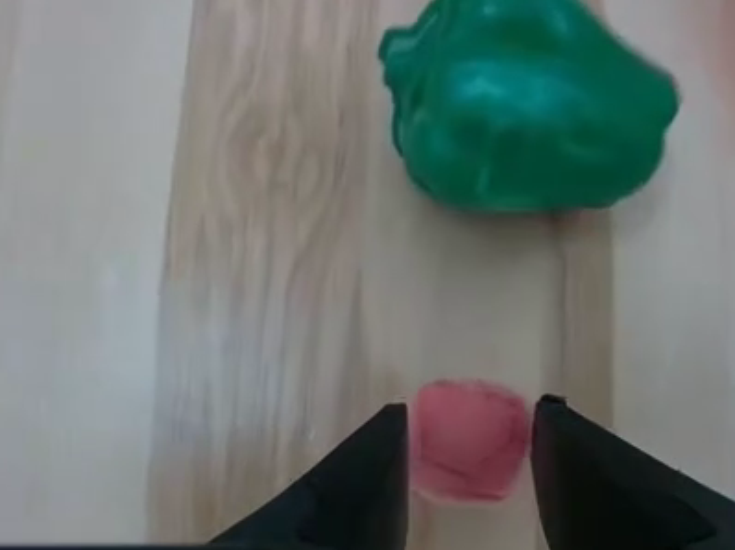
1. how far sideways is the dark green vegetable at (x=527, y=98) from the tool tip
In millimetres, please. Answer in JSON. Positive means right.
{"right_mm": 10}
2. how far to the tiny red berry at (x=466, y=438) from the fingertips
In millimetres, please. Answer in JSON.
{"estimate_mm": 19}
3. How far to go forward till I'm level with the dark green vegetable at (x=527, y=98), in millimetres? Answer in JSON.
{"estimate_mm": 15}
